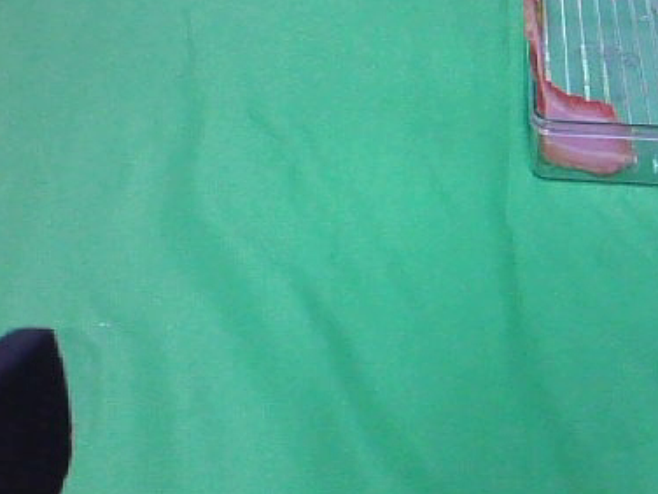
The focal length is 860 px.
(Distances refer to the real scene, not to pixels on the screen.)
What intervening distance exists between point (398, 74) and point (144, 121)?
0.481ft

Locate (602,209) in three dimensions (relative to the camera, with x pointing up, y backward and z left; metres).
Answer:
(0.019, -0.439, -0.142)

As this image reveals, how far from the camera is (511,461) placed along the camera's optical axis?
37.0 cm

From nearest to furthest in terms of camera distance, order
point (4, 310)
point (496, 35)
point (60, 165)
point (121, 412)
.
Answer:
1. point (121, 412)
2. point (4, 310)
3. point (60, 165)
4. point (496, 35)

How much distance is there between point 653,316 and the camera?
15.86 inches

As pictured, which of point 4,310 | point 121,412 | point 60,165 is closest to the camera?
point 121,412

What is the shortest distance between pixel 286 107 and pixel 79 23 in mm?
149

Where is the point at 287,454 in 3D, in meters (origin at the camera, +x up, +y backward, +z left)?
(-0.086, -0.378, 0.016)

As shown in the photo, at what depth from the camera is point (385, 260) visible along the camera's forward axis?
42.9 centimetres

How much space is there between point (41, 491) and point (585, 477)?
0.954ft

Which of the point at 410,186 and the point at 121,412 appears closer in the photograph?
the point at 121,412

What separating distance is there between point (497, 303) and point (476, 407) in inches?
2.08

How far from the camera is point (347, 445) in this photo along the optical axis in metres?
0.38

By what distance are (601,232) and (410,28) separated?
18.1 centimetres

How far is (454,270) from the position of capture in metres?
0.42

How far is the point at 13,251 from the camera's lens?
44.6cm

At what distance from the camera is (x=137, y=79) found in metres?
0.51

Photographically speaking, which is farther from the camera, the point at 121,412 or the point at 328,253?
the point at 328,253

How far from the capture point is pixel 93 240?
44.6 cm

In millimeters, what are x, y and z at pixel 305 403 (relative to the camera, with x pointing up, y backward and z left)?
(-68, -390, 10)

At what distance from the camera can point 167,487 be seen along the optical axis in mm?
375

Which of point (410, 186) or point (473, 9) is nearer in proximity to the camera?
point (410, 186)

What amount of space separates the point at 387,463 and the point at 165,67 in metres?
0.27
